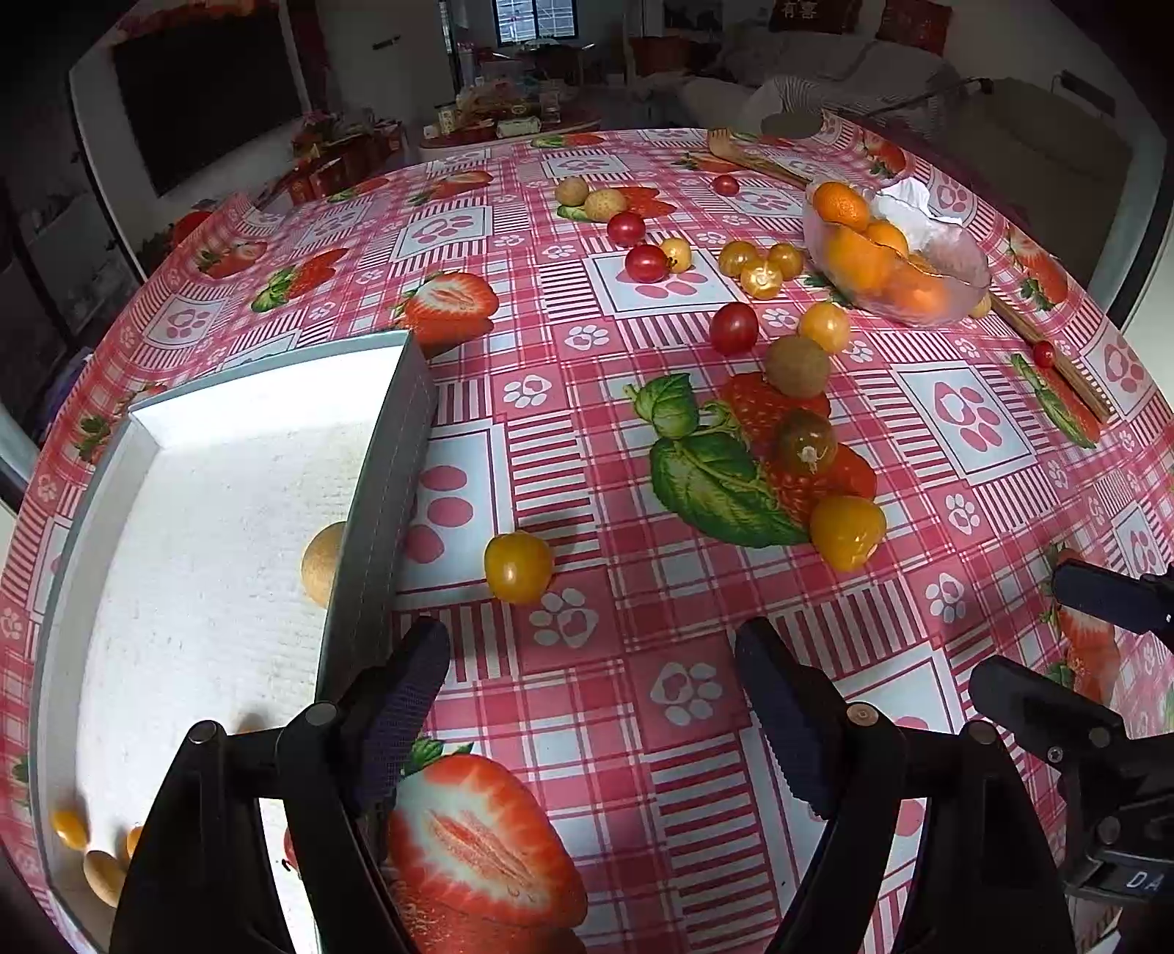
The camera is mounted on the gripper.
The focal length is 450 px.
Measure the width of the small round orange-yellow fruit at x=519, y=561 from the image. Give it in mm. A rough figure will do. 19 millimeters.
